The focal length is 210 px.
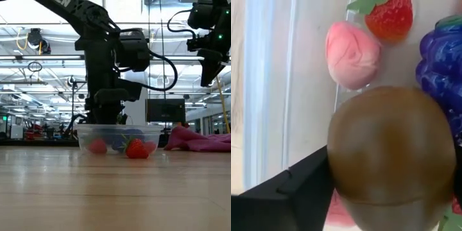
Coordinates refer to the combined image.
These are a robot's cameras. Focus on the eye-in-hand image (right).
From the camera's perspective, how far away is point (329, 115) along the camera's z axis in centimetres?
12.9

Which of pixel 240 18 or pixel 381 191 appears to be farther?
pixel 240 18

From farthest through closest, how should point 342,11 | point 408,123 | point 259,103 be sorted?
point 259,103 → point 342,11 → point 408,123

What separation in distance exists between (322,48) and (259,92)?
0.155ft

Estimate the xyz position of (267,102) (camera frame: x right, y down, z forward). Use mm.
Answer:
(-47, -8, 134)

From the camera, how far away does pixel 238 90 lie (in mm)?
136

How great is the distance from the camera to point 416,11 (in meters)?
0.107

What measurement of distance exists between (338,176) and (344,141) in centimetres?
1.5

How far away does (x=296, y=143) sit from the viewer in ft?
0.449

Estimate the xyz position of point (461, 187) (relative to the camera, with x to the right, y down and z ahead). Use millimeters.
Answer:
(49, 31, 83)

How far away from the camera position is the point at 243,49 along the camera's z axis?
0.425 ft

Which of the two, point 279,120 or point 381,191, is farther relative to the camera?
point 279,120

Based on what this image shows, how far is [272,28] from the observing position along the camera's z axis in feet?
0.406

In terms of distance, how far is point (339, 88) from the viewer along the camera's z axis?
12.4 centimetres

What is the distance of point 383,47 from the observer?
11.4 centimetres

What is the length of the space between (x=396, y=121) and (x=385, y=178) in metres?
0.022

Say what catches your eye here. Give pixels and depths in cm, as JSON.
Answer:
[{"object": "red strawberry", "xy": [388, 16], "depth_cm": 9.4}]
